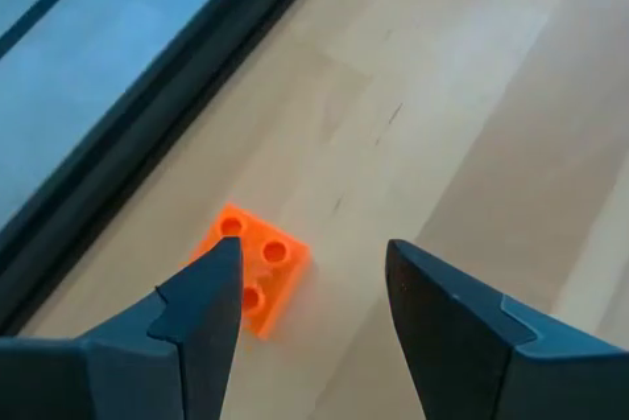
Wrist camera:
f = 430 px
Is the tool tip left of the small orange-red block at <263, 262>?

no

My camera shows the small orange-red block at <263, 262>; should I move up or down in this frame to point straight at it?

down

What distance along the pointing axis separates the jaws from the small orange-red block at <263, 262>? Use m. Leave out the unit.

0.021

